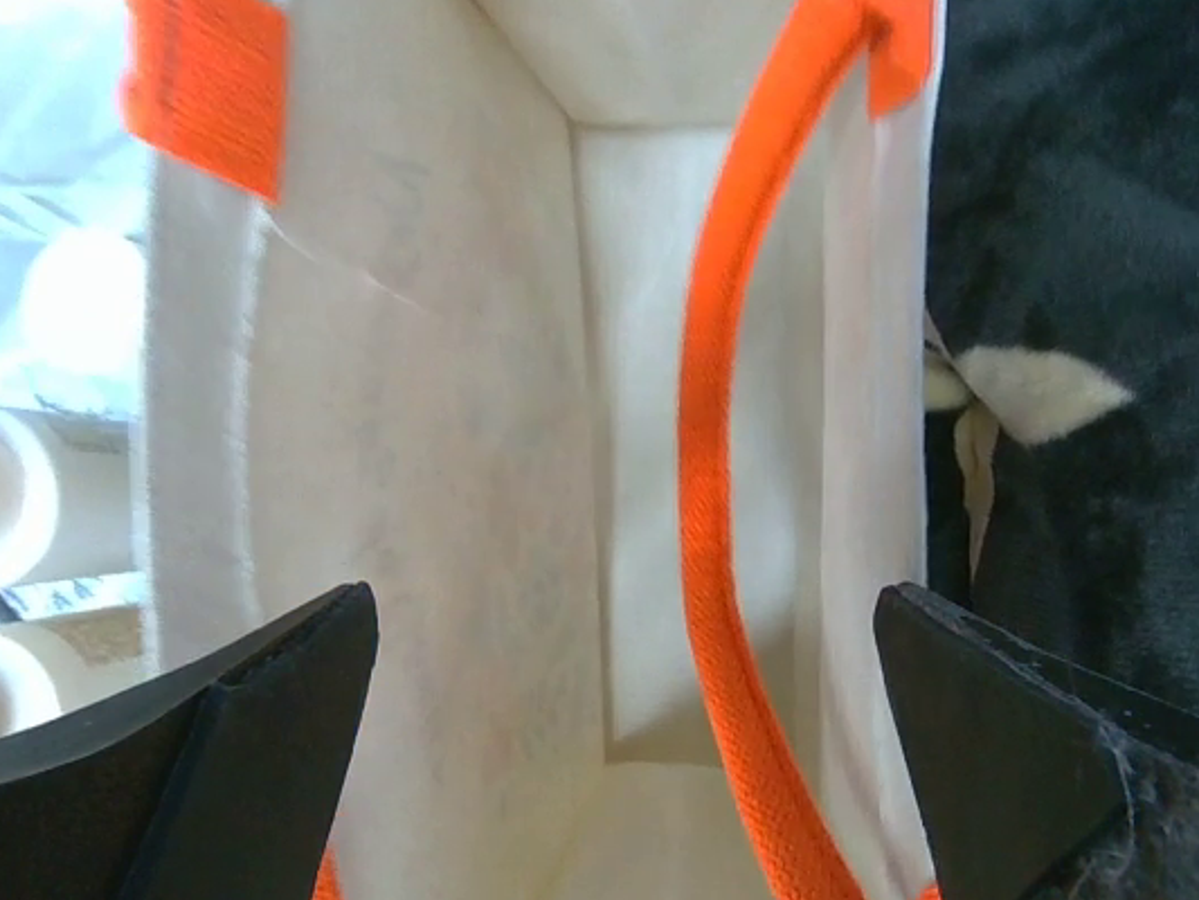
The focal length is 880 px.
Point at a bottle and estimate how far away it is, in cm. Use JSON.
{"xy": [16, 496], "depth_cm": 31.8}
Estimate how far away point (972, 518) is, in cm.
30.8
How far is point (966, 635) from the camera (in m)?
0.109
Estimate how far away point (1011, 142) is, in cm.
23.6
